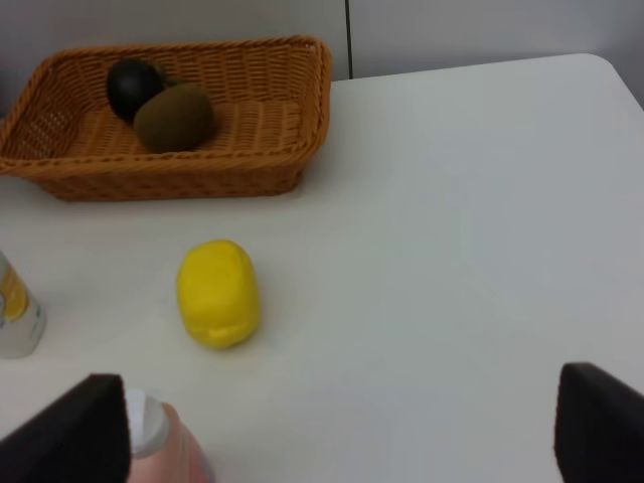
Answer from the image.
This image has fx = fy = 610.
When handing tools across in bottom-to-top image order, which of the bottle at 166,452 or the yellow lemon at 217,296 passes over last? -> The yellow lemon.
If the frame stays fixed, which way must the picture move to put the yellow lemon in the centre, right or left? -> Right.
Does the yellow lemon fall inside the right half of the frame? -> No.
